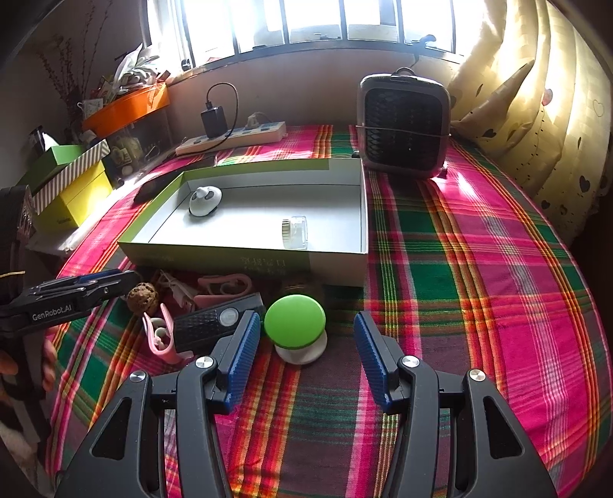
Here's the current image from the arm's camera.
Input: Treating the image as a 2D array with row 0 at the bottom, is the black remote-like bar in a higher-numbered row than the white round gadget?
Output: No
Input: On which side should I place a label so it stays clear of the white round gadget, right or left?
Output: Right
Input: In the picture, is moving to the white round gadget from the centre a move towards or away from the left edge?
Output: Towards
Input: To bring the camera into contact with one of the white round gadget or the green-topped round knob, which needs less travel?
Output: The green-topped round knob
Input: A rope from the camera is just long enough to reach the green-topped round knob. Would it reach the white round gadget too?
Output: No
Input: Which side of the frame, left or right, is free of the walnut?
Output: Right
